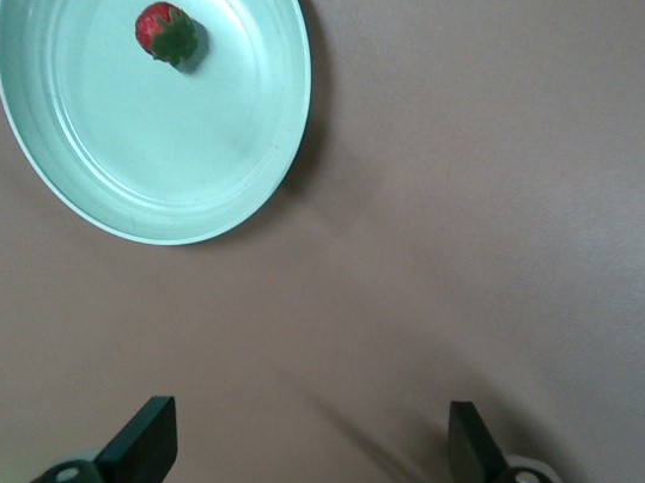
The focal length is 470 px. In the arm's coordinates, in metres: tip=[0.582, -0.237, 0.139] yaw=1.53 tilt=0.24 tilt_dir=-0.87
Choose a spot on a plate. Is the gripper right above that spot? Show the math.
Plate: at (159, 133)
Where the gripper would land: (364, 294)
Gap right in the picture ≈ -0.129 m
Gap up in the picture ≈ 0.104 m
Picture right, in the arm's axes = (cos(yaw), sin(yaw)) = (cos(1.53), sin(1.53)) = (0.041, 0.999)
Picture up, in the arm's axes = (-sin(yaw), cos(yaw)) = (-0.999, 0.041)
Move = gap right · picture right + gap up · picture up = -0.129 · (0.041, 0.999) + 0.104 · (-0.999, 0.041) = (-0.109, -0.125) m
Goal = tip + move = (0.582, -0.237) + (-0.109, -0.125) = (0.473, -0.362) m
Distance to move = √((-0.109)² + (-0.125)²) = 0.166 m
Lined up (within 0.02 m)? 0.166 ≥ 0.02, so no
